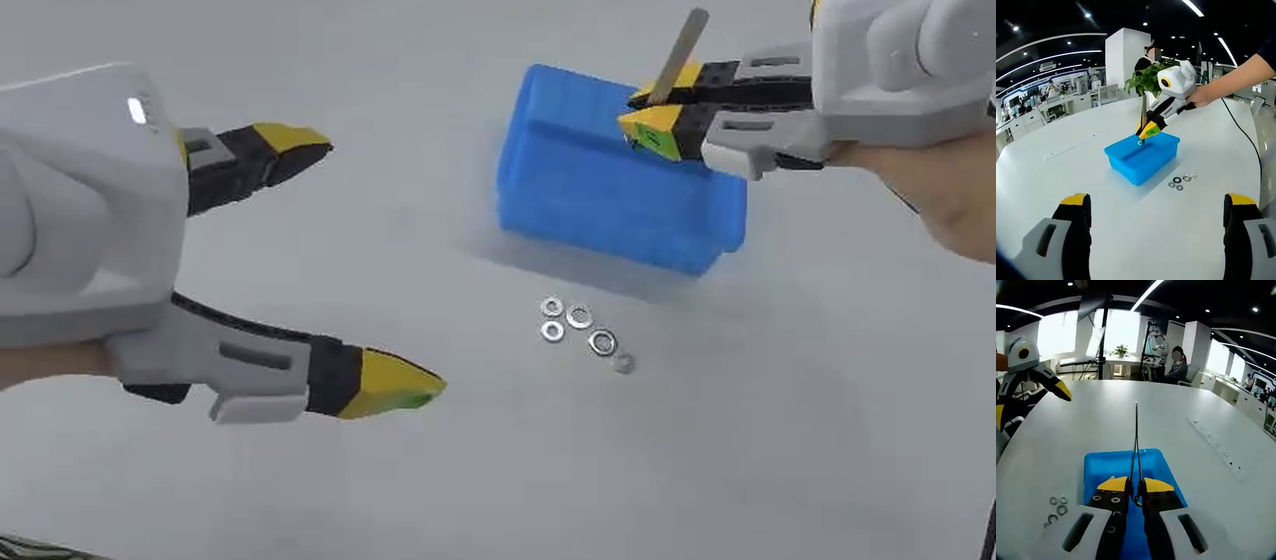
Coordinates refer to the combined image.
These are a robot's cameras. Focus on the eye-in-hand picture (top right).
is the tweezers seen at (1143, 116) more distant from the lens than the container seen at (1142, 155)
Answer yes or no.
no
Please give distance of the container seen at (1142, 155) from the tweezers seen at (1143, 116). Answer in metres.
0.124
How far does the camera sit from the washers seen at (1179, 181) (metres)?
0.249
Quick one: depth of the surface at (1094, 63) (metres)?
4.841
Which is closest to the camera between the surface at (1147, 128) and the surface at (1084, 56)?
surface at (1147, 128)
